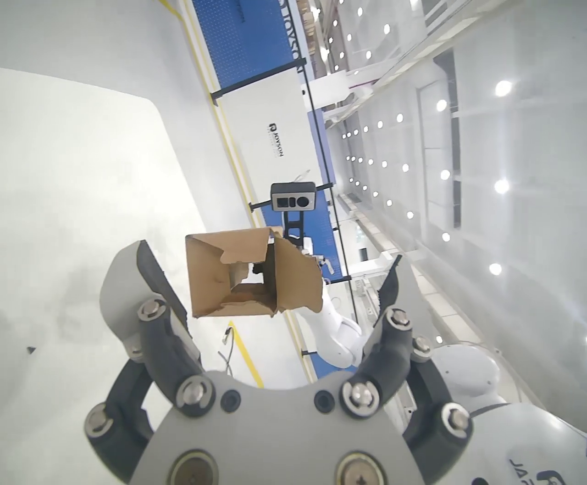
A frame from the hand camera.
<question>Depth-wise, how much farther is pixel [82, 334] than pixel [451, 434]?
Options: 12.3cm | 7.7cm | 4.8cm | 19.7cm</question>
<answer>19.7cm</answer>
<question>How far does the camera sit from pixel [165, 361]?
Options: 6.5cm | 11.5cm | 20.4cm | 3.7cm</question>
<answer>6.5cm</answer>
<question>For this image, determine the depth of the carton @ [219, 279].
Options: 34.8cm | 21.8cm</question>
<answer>21.8cm</answer>
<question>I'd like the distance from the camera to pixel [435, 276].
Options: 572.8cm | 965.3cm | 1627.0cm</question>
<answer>572.8cm</answer>
